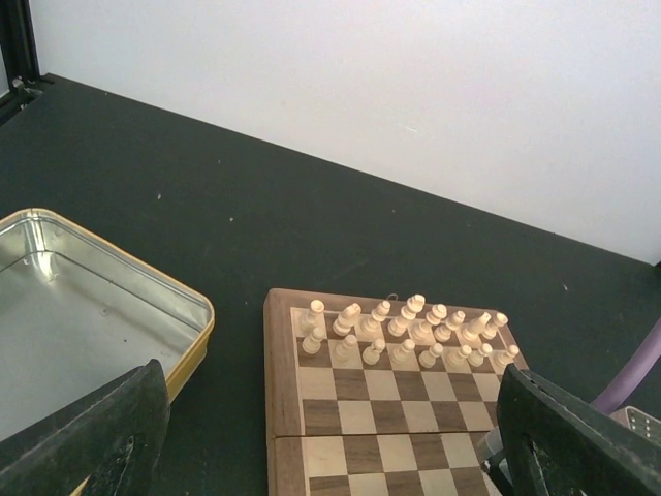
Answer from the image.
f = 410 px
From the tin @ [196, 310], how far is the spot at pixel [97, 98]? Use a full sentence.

Taking depth into account, the tin @ [196, 310] and the spot at pixel [97, 98] are 403 millimeters apart.

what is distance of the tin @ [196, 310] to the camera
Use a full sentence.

The tin @ [196, 310] has a depth from the camera of 339 millimeters.

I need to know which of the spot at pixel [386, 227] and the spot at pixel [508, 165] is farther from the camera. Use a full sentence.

Of the spot at pixel [386, 227] and the spot at pixel [508, 165], the one with the larger depth is the spot at pixel [508, 165].

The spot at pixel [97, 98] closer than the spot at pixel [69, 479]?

Nope.

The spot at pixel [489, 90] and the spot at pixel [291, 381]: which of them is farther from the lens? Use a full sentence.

For the spot at pixel [489, 90] versus the spot at pixel [291, 381], the deeper object is the spot at pixel [489, 90].

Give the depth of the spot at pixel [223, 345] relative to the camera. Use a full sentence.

The camera sees the spot at pixel [223, 345] at a depth of 365 millimeters.

